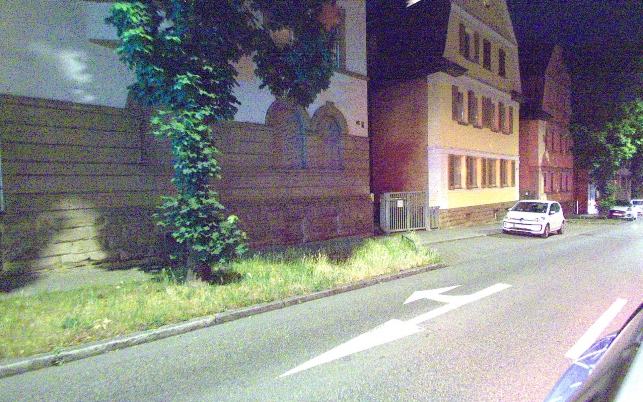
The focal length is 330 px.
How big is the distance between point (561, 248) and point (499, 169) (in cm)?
961

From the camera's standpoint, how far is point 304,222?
31.8 feet

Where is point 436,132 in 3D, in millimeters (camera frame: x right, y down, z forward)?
(5274, -2773, 14748)

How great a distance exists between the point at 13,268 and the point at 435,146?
561 inches

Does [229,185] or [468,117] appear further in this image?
[468,117]

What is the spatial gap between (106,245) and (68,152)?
179 cm

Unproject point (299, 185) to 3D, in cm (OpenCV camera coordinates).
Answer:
(-52, -31, 954)

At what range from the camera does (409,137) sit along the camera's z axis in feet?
51.9

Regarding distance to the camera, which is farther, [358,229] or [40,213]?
[358,229]

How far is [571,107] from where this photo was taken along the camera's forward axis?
91.2ft

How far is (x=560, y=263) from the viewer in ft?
25.4

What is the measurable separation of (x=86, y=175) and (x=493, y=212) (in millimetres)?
18122

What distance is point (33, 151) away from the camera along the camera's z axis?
19.0ft

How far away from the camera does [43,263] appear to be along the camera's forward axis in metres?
5.85

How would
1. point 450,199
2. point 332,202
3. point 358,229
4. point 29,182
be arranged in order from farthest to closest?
point 450,199 → point 358,229 → point 332,202 → point 29,182

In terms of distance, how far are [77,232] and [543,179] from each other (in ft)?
87.5

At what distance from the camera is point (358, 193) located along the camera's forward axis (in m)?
11.2

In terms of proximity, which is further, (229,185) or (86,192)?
(229,185)

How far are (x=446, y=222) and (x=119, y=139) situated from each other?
1285 cm

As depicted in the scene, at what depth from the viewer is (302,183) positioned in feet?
31.6

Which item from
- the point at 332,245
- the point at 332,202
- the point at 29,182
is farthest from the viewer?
the point at 332,202

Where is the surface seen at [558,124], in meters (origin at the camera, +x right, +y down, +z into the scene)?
(18.41, -5.30, 25.35)

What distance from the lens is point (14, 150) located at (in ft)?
18.4
